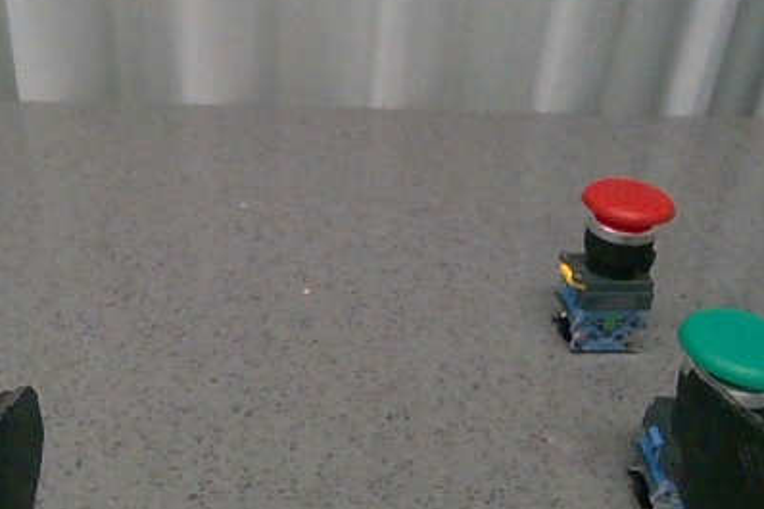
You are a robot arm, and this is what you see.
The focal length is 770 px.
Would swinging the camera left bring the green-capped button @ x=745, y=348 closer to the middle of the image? no
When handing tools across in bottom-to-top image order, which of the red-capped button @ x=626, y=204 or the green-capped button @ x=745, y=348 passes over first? the green-capped button
